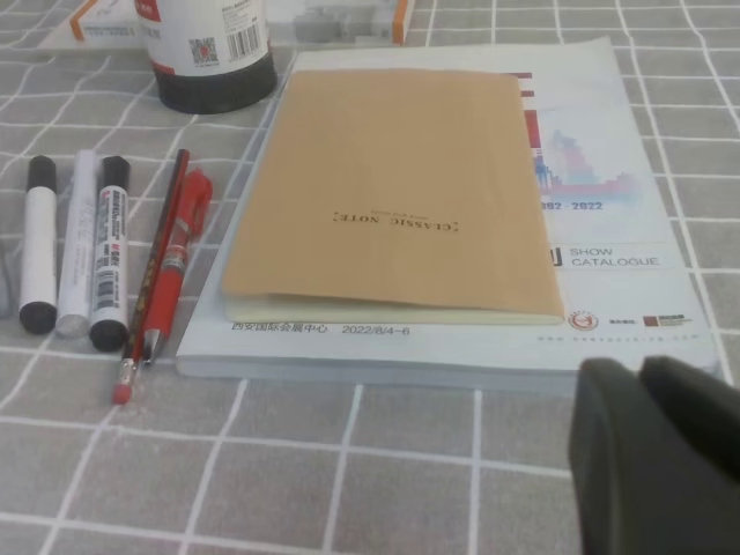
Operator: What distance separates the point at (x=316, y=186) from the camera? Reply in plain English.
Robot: The depth of the point at (x=316, y=186) is 33.9 centimetres.
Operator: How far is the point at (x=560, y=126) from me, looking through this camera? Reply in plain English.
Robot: From where the picture was taken, the point at (x=560, y=126) is about 39.5 centimetres away.
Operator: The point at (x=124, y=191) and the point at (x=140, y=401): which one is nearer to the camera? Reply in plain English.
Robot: Of the point at (x=124, y=191) and the point at (x=140, y=401), the shallower in depth is the point at (x=140, y=401).
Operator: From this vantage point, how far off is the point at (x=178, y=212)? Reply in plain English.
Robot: Along the camera's viewing axis, the point at (x=178, y=212) is 36.4 centimetres out.
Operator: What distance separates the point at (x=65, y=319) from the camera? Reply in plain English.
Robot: The point at (x=65, y=319) lies at roughly 31.1 centimetres from the camera.
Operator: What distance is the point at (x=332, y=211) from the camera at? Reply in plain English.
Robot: Seen from the camera, the point at (x=332, y=211) lies at a depth of 32.4 centimetres.
